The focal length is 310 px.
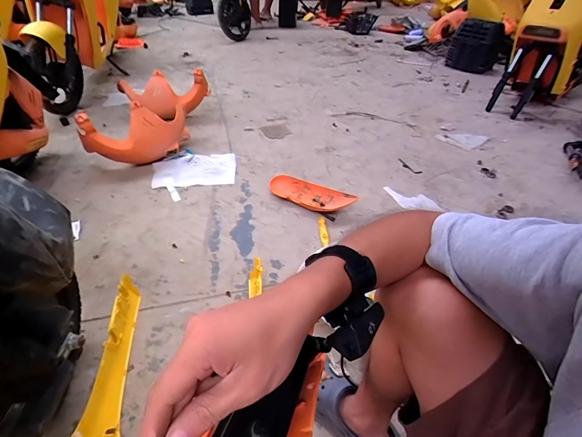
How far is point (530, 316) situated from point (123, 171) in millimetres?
1347

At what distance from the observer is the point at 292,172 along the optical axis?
132.1 centimetres

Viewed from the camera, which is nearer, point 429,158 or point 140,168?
point 140,168

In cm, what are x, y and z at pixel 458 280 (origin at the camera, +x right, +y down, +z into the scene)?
(17.2, 6.3, 32.0)

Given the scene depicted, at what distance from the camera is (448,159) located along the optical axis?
1.458 meters

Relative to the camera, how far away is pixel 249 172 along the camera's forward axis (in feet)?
4.237

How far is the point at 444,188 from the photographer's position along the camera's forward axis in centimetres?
127.0

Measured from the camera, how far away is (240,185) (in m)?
1.231

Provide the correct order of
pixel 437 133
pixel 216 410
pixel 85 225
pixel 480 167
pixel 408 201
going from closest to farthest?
pixel 216 410
pixel 85 225
pixel 408 201
pixel 480 167
pixel 437 133

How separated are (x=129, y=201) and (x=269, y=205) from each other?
19.98 inches

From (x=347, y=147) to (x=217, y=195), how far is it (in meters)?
0.677

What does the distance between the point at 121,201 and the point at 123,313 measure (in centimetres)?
51.5

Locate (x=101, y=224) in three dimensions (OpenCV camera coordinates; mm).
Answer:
(-631, 19, 1037)

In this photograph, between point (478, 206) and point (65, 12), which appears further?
point (65, 12)

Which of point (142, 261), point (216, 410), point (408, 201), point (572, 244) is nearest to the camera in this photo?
point (216, 410)

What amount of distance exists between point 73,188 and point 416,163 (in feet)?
4.638

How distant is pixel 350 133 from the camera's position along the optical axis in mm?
1618

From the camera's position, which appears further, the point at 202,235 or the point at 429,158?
the point at 429,158

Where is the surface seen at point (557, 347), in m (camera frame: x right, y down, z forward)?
(0.237, 0.115, 0.277)

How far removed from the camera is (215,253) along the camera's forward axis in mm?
955

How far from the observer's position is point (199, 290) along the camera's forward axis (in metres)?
0.858

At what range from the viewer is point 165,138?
1.289 m

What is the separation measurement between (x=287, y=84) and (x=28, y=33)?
4.455ft
